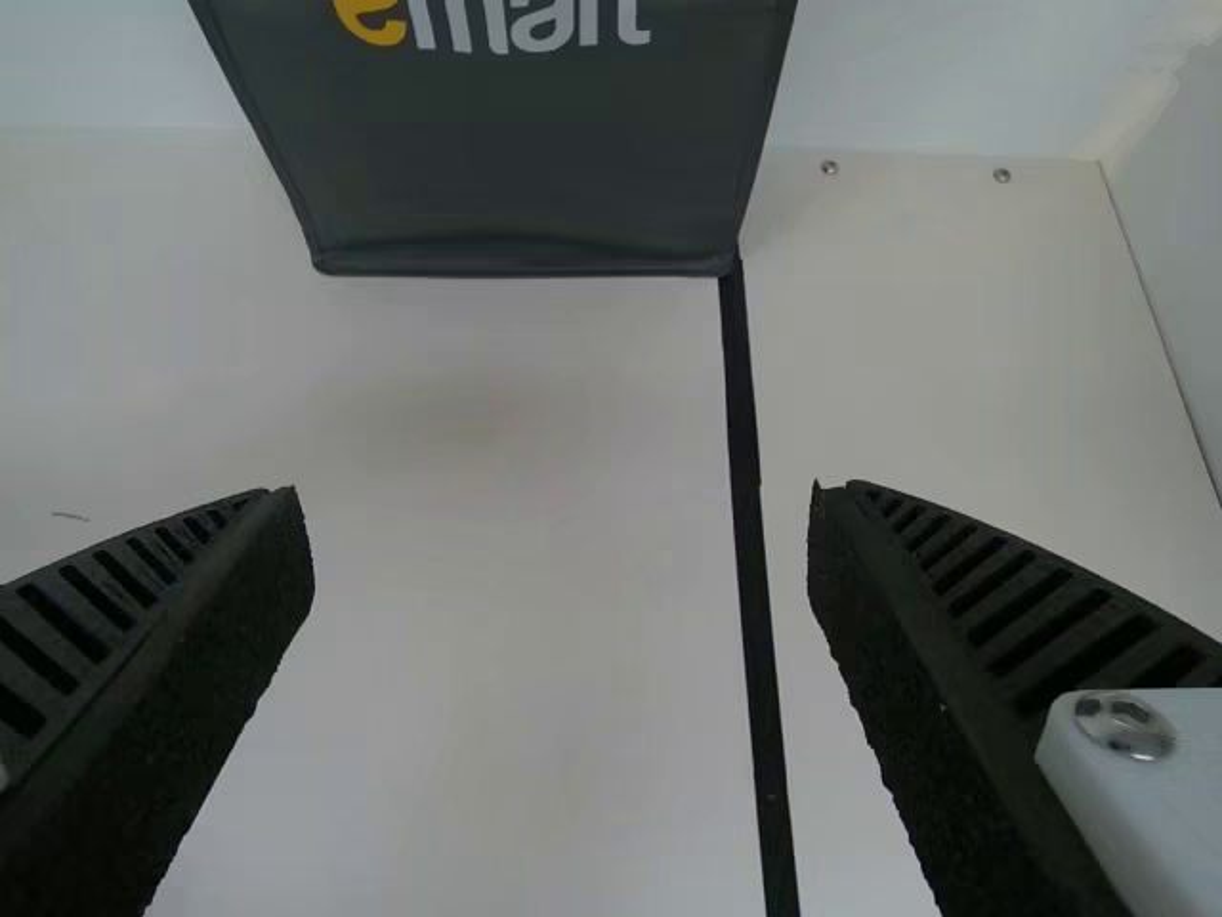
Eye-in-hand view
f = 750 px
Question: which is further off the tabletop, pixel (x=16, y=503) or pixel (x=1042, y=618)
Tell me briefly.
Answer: It's pixel (x=1042, y=618).

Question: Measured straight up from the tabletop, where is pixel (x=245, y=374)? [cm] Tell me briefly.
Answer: It's 0.0 centimeters up.

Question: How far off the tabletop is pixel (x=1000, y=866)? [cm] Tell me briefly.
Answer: Its height is 36.1 centimeters.

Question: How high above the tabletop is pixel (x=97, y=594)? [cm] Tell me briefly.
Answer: Its height is 34.6 centimeters.

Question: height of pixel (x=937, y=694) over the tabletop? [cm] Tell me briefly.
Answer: It's 35.6 centimeters up.

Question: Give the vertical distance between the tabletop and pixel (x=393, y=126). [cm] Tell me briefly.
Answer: It's 13.1 centimeters up.

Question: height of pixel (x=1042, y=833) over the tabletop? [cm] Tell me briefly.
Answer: Its height is 36.6 centimeters.

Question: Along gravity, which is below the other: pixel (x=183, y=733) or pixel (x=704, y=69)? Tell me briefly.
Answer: It's pixel (x=704, y=69).

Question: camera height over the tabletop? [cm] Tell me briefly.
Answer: It's 43.1 centimeters up.

